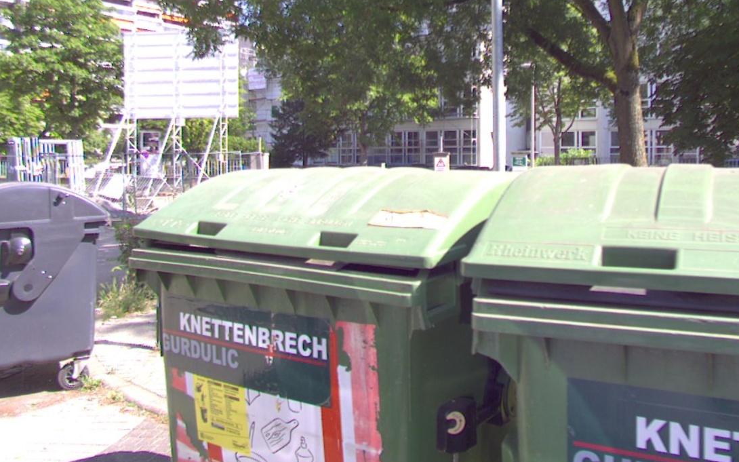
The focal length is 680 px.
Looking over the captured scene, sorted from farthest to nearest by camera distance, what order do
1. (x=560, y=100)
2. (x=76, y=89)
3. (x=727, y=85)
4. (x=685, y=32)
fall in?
1. (x=560, y=100)
2. (x=76, y=89)
3. (x=685, y=32)
4. (x=727, y=85)

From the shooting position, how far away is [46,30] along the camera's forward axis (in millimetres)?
34469

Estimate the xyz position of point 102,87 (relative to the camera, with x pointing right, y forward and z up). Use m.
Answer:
(-13.69, 35.16, 7.24)

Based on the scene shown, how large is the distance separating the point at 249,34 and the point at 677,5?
12554 mm

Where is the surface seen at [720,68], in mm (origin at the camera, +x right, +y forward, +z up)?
(7835, 14349, 3510)

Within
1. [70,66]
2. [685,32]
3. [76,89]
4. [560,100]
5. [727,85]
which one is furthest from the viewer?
[560,100]

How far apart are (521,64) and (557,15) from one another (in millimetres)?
5932

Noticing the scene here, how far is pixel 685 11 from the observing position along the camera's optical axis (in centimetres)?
1849

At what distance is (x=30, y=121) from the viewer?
55.8m

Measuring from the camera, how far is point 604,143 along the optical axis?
1608 mm

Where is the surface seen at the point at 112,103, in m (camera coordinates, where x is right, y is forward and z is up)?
(-12.08, 32.46, 5.91)

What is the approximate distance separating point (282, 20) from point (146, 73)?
19.5 m

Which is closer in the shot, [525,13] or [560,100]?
[525,13]

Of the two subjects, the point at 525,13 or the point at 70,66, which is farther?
the point at 70,66

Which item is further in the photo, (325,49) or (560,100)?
(560,100)

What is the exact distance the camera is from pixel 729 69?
539 inches

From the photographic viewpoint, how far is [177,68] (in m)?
27.7

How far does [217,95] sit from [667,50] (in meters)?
17.5

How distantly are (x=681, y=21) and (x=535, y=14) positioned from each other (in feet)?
24.2

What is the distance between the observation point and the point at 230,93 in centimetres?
2730

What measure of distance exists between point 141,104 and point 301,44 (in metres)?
19.2

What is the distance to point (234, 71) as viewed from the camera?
1070 inches

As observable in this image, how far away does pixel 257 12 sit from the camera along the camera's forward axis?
32.0 feet
